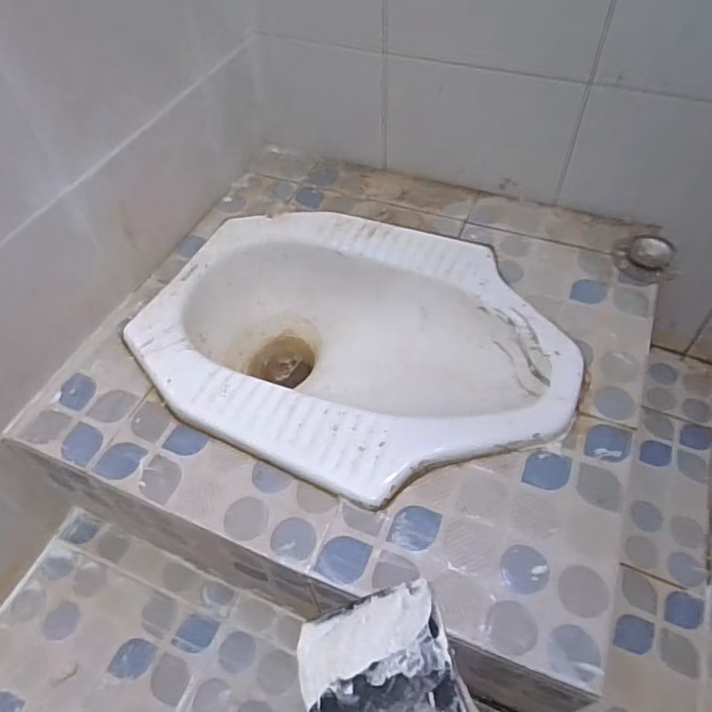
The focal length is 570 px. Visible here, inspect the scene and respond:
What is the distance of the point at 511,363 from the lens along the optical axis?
2.110 feet

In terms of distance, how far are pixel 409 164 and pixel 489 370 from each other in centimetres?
35.2

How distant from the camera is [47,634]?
640mm

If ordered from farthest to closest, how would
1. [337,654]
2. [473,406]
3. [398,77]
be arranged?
[398,77] > [473,406] > [337,654]

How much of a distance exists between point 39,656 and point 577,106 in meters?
0.87

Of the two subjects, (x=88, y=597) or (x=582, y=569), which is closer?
(x=582, y=569)

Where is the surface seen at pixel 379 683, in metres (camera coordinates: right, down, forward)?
(0.011, 0.154, 0.268)

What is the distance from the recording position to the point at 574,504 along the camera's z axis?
52.6 cm

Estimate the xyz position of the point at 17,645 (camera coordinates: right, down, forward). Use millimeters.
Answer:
(-374, 320, 631)

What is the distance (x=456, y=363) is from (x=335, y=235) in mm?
233

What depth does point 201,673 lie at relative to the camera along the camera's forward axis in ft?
2.04

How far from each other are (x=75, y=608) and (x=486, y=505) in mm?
489

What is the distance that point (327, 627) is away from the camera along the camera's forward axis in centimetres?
29.4

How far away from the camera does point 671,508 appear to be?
2.381ft

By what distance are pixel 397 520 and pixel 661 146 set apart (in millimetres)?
593

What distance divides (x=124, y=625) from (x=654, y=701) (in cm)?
58.2

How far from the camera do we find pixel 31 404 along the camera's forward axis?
60.7cm

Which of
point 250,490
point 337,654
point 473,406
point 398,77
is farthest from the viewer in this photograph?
point 398,77

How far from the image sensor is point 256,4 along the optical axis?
2.384 feet

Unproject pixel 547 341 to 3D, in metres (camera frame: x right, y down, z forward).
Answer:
(0.209, -0.016, 0.623)

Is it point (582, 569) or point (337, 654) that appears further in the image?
point (582, 569)

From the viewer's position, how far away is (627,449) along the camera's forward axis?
55.4cm

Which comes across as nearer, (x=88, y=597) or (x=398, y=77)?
(x=88, y=597)
